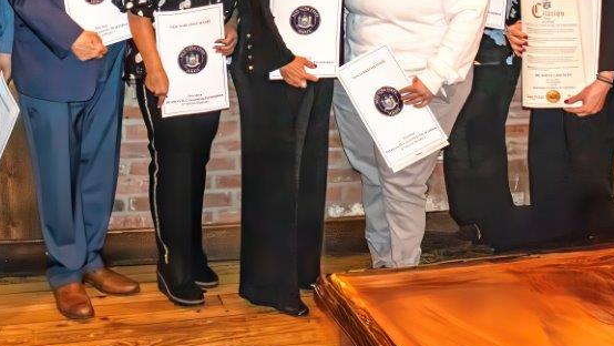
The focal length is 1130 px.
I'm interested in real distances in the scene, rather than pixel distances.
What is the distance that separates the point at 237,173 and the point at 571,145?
135 centimetres

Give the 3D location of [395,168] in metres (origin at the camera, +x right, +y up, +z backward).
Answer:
(0.29, 0.02, -3.87)

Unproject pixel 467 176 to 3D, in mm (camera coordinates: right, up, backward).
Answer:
(601, -11, -4367)

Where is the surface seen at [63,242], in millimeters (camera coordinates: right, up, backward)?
(-906, -260, -4172)

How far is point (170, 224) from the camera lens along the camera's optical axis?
4.19m

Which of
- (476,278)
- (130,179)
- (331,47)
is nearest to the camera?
(476,278)

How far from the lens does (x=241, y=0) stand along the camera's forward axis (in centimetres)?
396

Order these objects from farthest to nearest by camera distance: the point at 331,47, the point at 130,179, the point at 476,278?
the point at 130,179
the point at 331,47
the point at 476,278

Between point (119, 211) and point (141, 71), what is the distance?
780 mm

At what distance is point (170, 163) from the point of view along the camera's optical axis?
13.5 ft

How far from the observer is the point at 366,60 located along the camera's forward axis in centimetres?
381

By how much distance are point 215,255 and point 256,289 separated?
1.87ft

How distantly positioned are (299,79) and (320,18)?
223mm

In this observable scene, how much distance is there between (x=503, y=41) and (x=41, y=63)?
165 centimetres

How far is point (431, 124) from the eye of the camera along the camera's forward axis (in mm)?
3884

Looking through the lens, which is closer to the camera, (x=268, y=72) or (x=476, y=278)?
(x=476, y=278)

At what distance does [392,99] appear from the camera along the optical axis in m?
3.82

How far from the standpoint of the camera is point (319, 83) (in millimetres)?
3991

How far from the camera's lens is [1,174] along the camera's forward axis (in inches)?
176

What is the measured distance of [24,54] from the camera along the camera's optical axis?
12.9 ft

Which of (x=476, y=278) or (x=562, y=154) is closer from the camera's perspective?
(x=476, y=278)

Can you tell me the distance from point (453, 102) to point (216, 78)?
830mm

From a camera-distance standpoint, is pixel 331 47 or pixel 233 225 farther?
pixel 233 225
